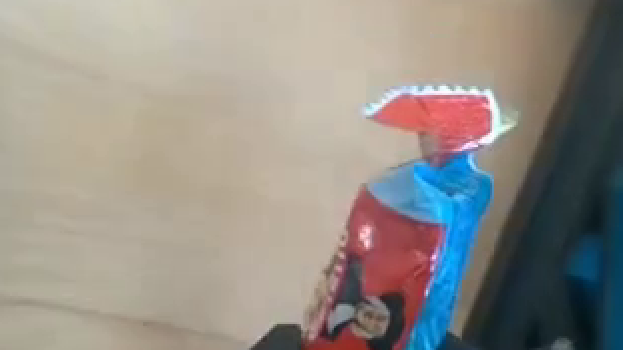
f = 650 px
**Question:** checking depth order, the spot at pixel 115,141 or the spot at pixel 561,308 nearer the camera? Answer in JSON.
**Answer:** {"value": "spot at pixel 115,141"}

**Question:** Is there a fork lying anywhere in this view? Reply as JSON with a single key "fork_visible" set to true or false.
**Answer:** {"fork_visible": false}

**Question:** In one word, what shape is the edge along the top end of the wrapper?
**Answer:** Zigzag

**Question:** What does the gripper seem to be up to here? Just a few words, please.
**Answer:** Picking up a wrapped item

